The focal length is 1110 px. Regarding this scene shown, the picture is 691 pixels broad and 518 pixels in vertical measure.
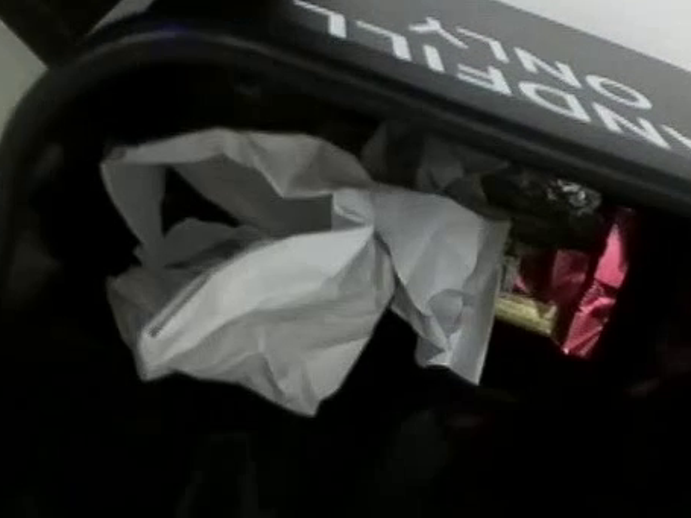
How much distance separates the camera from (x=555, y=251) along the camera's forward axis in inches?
14.57

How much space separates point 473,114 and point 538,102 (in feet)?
0.11

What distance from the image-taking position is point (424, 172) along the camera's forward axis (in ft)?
1.05

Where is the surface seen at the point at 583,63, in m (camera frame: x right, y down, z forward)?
(0.058, -0.048, 0.280)

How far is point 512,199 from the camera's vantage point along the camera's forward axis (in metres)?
0.35

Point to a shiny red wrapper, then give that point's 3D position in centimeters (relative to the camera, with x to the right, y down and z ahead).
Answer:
[597, 286], at (8.4, 0.9, 37.2)

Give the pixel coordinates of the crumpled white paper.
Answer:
(277,312)

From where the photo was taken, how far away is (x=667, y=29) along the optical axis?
1.138 feet

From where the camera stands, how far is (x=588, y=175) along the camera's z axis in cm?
19.1

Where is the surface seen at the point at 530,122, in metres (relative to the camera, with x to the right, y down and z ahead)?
(0.032, -0.024, 0.198)

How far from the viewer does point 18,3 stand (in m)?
1.21

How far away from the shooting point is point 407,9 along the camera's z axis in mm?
266

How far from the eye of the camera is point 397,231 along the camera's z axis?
29.1 cm
